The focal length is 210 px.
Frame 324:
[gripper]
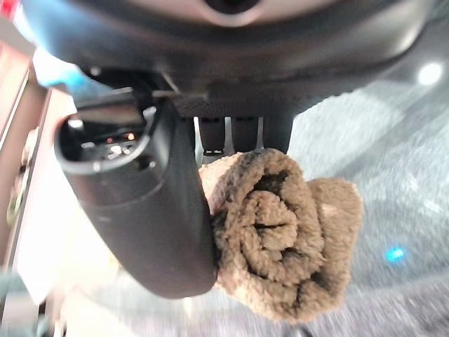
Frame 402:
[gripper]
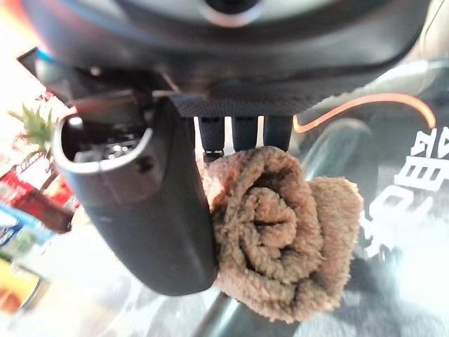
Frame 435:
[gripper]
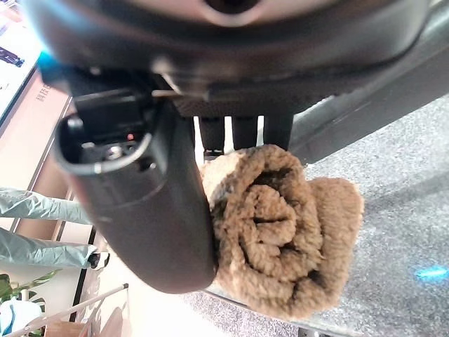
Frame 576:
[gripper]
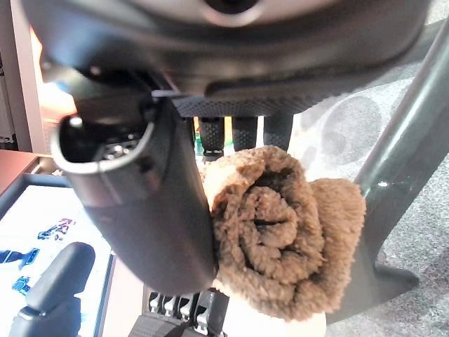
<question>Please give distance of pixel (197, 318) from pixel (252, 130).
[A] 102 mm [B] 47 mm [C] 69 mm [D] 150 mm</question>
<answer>[D] 150 mm</answer>
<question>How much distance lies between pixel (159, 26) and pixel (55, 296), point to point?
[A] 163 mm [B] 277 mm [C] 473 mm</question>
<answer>[A] 163 mm</answer>
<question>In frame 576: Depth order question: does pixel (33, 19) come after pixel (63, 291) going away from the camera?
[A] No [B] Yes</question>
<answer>[A] No</answer>
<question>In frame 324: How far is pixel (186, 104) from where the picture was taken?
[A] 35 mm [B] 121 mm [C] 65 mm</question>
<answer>[C] 65 mm</answer>
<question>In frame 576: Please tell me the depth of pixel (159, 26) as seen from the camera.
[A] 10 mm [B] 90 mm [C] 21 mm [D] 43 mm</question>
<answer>[D] 43 mm</answer>
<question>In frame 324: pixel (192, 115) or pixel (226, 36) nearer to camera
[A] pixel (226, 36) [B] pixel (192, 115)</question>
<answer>[A] pixel (226, 36)</answer>
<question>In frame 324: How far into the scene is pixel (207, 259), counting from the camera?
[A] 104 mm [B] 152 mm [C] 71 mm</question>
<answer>[C] 71 mm</answer>
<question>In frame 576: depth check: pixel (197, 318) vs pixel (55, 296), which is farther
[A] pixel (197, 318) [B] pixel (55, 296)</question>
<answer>[A] pixel (197, 318)</answer>
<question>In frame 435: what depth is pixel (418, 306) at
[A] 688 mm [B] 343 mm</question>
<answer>[B] 343 mm</answer>
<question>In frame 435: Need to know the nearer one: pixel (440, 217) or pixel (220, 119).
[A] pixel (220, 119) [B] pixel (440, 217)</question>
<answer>[A] pixel (220, 119)</answer>
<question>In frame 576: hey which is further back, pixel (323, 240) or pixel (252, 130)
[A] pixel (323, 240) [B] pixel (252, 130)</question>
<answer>[B] pixel (252, 130)</answer>
